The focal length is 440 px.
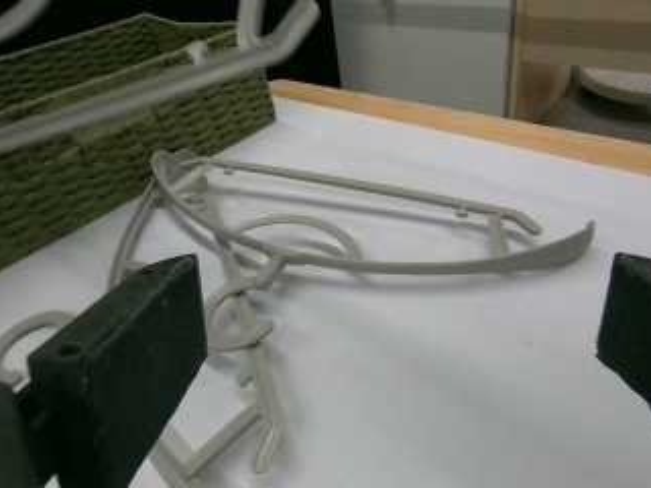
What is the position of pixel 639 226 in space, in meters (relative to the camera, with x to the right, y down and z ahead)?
(0.236, -0.013, 0.312)

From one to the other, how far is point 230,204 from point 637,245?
1.151ft

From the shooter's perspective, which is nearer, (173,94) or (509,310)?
(509,310)

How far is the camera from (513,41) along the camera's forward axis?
1353 millimetres

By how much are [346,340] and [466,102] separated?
1459 mm

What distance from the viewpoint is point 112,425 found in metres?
0.066

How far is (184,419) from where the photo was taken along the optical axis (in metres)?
0.266

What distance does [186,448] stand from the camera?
253 millimetres

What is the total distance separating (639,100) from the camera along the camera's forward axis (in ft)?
4.994

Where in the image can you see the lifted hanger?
[135, 92]

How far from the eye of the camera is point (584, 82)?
5.448ft

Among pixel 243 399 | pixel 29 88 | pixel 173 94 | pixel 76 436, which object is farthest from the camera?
pixel 29 88

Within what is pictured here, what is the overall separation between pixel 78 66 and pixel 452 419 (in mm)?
662

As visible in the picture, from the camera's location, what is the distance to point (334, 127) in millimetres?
541

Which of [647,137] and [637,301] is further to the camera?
[647,137]

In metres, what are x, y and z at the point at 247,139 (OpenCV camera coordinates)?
(-0.096, -0.130, 0.557)

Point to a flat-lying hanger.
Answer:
(369, 253)

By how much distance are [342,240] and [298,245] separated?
0.043 meters

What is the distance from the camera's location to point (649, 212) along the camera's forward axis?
1.057 ft

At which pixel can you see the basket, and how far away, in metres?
(62, 177), 0.434 metres
